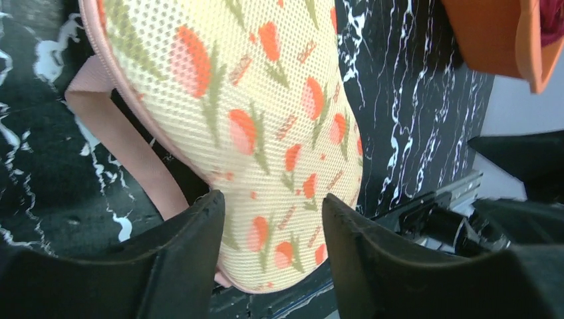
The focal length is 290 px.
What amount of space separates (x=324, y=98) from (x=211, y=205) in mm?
129

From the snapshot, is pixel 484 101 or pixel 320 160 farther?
pixel 484 101

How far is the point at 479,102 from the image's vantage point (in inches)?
22.84

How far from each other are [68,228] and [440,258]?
19.5 centimetres

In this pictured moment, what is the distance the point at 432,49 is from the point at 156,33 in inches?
15.85

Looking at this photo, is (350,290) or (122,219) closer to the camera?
(350,290)

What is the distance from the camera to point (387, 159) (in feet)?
1.295

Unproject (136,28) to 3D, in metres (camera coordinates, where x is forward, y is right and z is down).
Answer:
(0.116, -0.057, -0.054)

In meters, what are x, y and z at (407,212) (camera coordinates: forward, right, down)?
(0.478, 0.218, 0.084)

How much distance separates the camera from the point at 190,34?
0.131 m

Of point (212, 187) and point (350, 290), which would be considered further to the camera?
point (212, 187)

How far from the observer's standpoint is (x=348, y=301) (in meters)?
0.095

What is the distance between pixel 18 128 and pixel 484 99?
0.733m

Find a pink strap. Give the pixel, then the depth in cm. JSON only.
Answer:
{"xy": [126, 143], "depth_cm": 18.0}

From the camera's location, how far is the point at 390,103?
364mm

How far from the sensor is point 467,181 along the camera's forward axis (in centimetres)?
65.7

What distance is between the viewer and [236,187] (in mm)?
175

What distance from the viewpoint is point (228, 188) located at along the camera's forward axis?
0.171m
